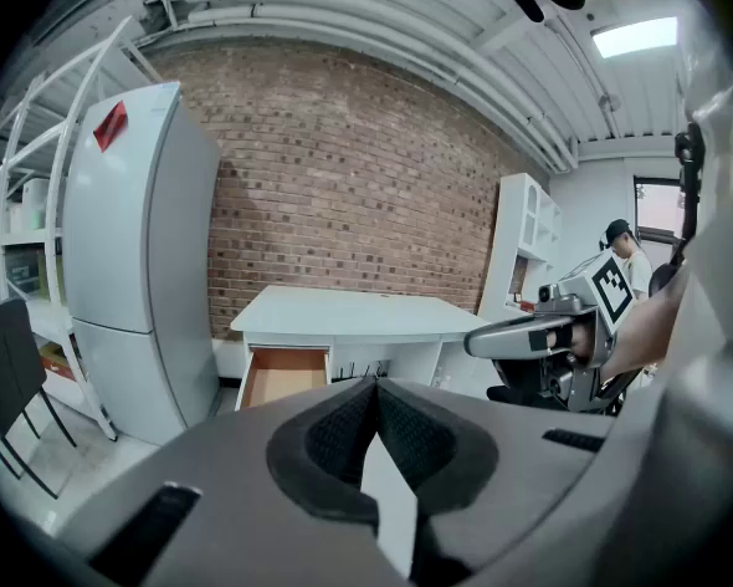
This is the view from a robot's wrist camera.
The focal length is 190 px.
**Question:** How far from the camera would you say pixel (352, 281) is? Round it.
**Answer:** Approx. 4 feet.

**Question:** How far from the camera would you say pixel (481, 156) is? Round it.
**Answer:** Approx. 4 feet.

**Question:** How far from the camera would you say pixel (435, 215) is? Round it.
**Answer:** Approx. 4 feet.

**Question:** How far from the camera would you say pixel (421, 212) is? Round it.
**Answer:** Approx. 4 feet.

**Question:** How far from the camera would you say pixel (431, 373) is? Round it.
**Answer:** Approx. 3 feet.

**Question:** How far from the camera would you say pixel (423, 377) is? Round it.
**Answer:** Approx. 3 feet.

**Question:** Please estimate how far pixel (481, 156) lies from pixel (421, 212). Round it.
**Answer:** Approx. 3 feet.

